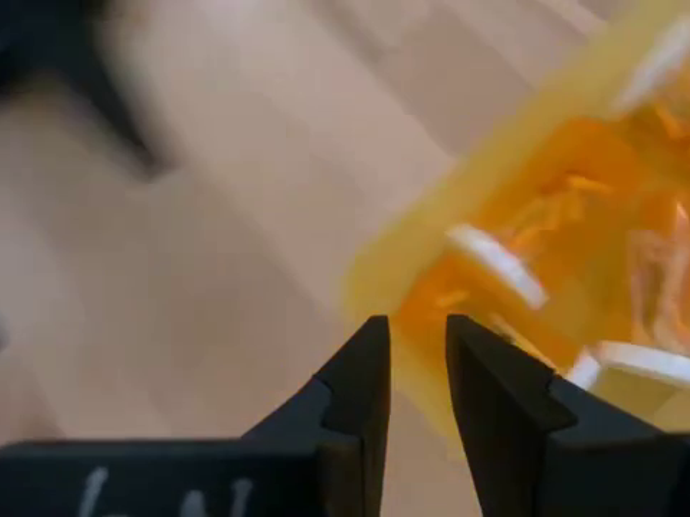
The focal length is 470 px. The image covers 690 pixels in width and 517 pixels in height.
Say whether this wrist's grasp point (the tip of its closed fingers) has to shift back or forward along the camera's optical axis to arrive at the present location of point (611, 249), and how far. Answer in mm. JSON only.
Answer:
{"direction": "forward", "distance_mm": 66}

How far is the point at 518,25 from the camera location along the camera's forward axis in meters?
0.223

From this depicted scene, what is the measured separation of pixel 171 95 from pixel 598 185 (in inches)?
8.93

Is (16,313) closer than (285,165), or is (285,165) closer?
(285,165)

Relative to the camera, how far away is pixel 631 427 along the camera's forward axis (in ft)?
0.189

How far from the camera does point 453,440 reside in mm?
200

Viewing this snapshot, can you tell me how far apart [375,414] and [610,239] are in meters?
0.144

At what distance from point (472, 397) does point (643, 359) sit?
0.333ft

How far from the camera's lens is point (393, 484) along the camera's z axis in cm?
20.4

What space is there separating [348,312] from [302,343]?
2.7 centimetres

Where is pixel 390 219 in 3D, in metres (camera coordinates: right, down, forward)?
(0.022, -0.019, 0.224)

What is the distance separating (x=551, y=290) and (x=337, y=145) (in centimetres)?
12.5

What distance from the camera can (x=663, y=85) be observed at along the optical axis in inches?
6.70

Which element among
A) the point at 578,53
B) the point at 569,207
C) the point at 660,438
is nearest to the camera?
the point at 660,438

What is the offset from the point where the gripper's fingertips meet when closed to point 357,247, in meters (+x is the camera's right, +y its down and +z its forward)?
(-0.012, -0.024, 0.117)

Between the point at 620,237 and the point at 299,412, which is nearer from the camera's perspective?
the point at 299,412

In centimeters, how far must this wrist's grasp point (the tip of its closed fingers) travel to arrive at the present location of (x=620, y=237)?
11.5

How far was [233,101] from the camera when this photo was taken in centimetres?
25.7

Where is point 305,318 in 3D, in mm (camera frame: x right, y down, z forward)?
(-19, 29, 227)

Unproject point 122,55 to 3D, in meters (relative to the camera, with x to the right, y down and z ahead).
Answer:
(-0.130, -0.120, 0.281)

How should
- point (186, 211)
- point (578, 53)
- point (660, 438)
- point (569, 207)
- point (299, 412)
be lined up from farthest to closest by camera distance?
point (186, 211), point (578, 53), point (569, 207), point (299, 412), point (660, 438)

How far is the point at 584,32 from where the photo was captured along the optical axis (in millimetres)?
213

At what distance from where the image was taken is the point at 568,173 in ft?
0.548

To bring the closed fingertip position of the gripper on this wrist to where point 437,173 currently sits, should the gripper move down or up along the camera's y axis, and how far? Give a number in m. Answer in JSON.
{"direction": "up", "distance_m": 0.060}

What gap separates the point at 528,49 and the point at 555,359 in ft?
0.501

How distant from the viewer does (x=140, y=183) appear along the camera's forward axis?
264 millimetres
